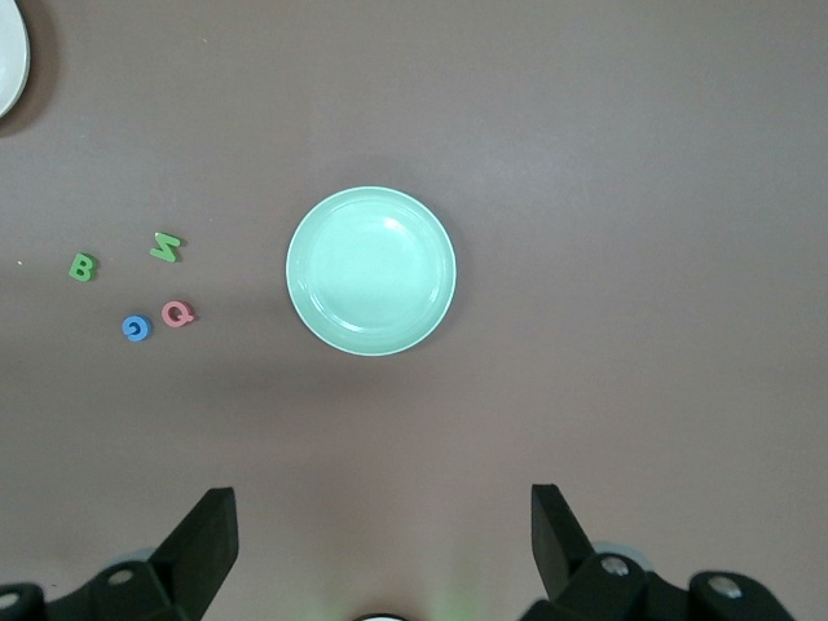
Quick one: is the pale green plate at x=371, y=272 under 40 centimetres wide?
a) No
b) Yes
Answer: b)
The pale green plate at x=371, y=272 — depth?
a) 60.6 centimetres
b) 16.5 centimetres
c) 31.6 centimetres
Answer: a)
